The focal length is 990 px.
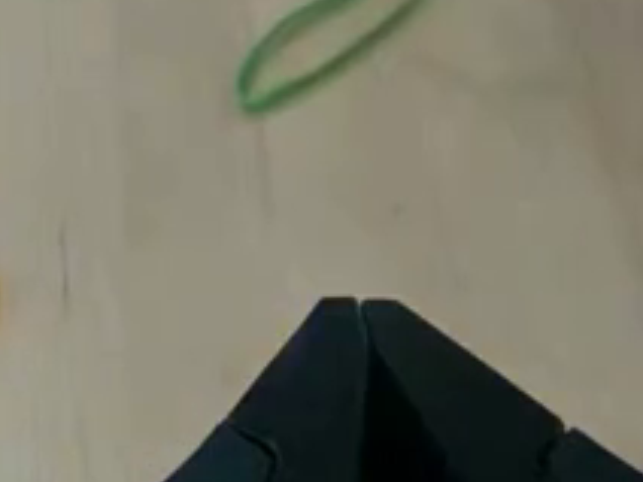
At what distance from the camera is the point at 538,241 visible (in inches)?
10.95

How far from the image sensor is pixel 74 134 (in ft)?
1.027

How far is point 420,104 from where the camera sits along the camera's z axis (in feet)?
0.982

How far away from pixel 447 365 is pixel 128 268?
215 millimetres

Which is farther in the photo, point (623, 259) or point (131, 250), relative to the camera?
point (131, 250)

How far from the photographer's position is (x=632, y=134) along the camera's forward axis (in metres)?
0.287

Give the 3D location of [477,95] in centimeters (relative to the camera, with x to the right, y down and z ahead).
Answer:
(4.6, -4.4, 29.8)

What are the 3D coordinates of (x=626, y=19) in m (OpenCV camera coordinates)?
(0.091, -0.067, 0.302)

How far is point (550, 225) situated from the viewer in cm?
27.9

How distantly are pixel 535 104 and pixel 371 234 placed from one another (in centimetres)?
6.3

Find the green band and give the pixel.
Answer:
(326, 25)

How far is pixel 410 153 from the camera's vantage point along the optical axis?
29.4cm

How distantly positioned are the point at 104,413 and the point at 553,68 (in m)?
0.166

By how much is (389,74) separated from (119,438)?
13.5 cm

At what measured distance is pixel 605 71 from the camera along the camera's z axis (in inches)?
11.65

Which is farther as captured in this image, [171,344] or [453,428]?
[171,344]

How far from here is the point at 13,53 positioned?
1.082ft

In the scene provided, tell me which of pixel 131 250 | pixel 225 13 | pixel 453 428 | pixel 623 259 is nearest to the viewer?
pixel 453 428
